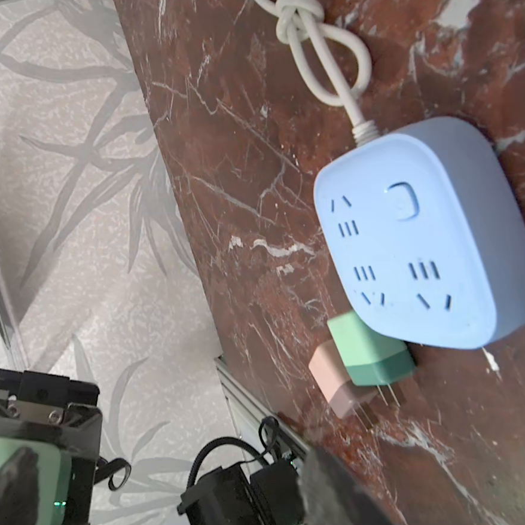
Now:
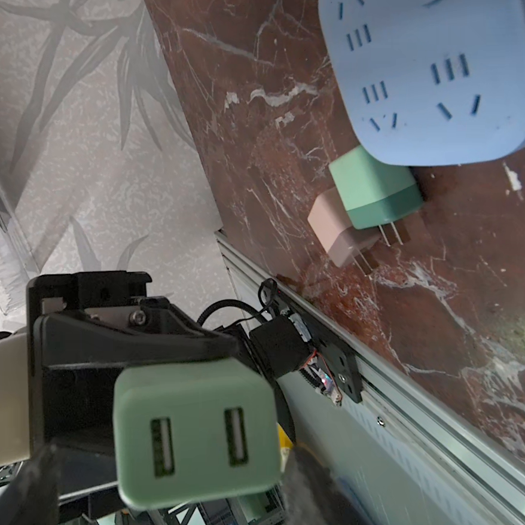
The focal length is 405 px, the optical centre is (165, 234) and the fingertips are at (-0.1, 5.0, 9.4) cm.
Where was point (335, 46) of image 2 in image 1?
[328, 228]
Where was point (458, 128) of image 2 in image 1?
[436, 317]
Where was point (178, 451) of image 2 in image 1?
out of view
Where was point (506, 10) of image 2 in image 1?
[462, 239]
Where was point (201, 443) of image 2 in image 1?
out of view
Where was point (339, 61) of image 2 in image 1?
[332, 241]
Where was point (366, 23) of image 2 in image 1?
[354, 220]
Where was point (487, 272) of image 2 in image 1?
[481, 442]
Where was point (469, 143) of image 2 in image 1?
[447, 331]
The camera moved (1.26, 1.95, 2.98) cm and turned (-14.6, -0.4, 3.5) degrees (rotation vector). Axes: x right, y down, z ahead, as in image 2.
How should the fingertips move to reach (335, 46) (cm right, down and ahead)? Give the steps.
Same point in image 1: (328, 228)
Lens distortion: small, but non-square pixels can throw off triangulation
Estimated depth ≈ 20.7 cm
Right of the camera ≈ 8.7 cm
Down from the camera ≈ -9.0 cm
Offset = (right, down, depth) - fingertips = (8.7, -9.0, 20.7) - (-0.1, 5.0, 9.4) = (8.8, -14.0, 11.3) cm
Between the fingers? no
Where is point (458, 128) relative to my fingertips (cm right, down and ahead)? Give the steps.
Same point in image 1: (436, 317)
Lens distortion: small, but non-square pixels can throw off triangulation
Estimated depth ≈ 15.9 cm
Right of the camera ≈ 11.6 cm
Down from the camera ≈ -3.9 cm
Offset = (right, down, depth) - fingertips = (11.6, -3.9, 15.9) - (-0.1, 5.0, 9.4) = (11.7, -8.9, 6.5) cm
Between the fingers? no
